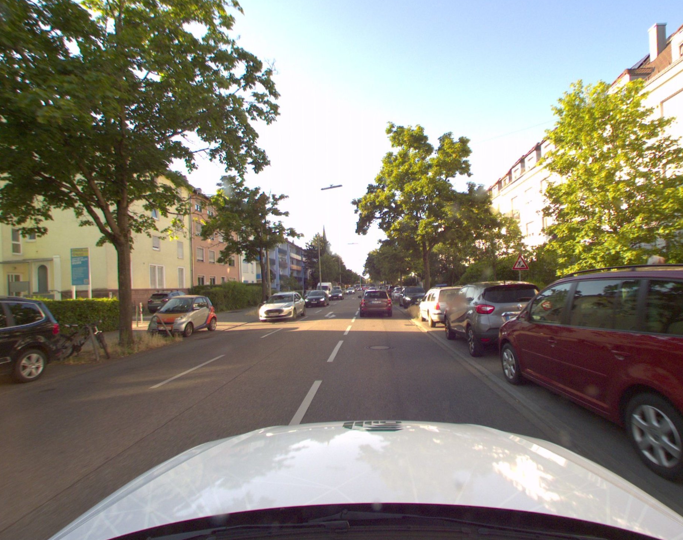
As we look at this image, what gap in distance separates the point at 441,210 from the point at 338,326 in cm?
665

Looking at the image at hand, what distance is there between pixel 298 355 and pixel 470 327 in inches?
157

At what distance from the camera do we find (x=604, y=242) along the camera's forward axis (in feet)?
45.2

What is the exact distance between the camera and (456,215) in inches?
591

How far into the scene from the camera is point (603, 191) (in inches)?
491

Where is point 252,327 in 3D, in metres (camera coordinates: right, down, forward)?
(-4.07, 2.64, 16.84)

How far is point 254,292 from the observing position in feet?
114

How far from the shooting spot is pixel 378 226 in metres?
22.3

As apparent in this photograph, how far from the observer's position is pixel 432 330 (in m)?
12.2

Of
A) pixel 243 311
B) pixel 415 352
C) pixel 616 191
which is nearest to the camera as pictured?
pixel 415 352

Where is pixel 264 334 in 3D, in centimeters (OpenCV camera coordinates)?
(-280, 235, 1334)

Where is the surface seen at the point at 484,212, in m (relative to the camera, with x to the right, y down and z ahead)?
(7.49, -2.98, 18.45)

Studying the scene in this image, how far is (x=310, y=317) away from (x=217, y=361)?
11.8 meters

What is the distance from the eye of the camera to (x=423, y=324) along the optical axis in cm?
1439

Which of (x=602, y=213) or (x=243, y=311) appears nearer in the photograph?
(x=602, y=213)

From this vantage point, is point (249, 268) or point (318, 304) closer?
point (318, 304)

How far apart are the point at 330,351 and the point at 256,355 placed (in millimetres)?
1753

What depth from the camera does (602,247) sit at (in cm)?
1230

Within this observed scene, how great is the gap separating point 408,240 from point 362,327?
19.6 ft

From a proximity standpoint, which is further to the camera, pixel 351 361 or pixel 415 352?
pixel 415 352

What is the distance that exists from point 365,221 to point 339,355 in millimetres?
12040

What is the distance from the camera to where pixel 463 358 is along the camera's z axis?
7364 millimetres

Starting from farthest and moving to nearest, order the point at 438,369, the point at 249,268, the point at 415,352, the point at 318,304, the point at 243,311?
the point at 249,268, the point at 318,304, the point at 243,311, the point at 415,352, the point at 438,369
